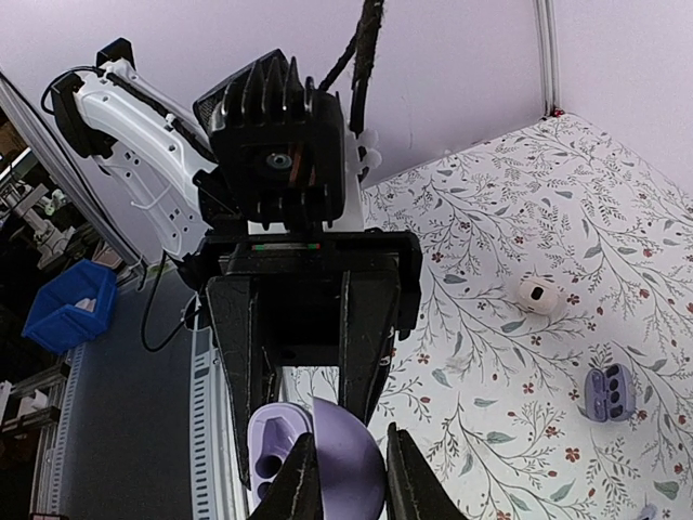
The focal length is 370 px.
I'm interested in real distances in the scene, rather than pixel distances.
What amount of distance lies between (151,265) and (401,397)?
0.649m

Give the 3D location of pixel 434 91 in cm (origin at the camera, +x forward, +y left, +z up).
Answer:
(67.7, -17.4, 33.3)

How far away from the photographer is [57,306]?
0.734 metres

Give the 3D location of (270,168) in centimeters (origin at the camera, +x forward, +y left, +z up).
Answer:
(10.1, 2.2, 2.5)

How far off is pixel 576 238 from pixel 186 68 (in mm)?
686

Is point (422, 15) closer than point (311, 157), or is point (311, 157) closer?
point (311, 157)

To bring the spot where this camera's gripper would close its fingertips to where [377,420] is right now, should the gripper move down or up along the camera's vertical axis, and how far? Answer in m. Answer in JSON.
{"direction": "down", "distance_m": 0.136}

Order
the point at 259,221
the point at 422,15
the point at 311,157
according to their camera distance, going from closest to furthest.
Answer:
1. the point at 311,157
2. the point at 259,221
3. the point at 422,15

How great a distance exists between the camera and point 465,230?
1.816 feet

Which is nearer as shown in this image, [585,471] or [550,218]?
[585,471]

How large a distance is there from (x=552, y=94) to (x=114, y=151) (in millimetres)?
851

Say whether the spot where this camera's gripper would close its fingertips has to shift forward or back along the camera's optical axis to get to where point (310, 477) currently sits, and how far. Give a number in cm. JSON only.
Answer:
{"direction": "back", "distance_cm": 2.2}

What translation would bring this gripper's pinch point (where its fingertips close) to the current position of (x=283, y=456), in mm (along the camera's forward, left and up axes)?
(4, 21, -6)

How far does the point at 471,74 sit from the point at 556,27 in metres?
0.224

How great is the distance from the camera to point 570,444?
0.303 meters

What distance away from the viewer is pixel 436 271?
1.703 feet

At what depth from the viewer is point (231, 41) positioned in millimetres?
532

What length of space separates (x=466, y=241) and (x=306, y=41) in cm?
42.9

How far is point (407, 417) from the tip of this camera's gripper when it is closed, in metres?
0.331

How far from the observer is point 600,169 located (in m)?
0.539

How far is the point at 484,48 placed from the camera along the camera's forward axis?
2.057 ft

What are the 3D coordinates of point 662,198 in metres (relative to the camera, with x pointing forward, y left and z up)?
(0.450, -0.519, 0.097)

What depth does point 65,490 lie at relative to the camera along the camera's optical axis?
1.404 feet

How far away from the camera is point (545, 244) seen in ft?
1.587

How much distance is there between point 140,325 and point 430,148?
71.0 cm

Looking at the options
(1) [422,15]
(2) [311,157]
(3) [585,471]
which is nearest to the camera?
(2) [311,157]

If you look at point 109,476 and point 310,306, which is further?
point 109,476
